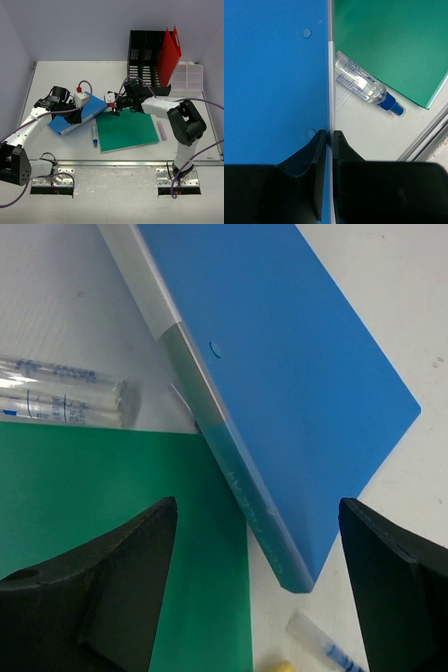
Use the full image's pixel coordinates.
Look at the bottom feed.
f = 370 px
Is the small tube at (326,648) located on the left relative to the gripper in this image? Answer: no
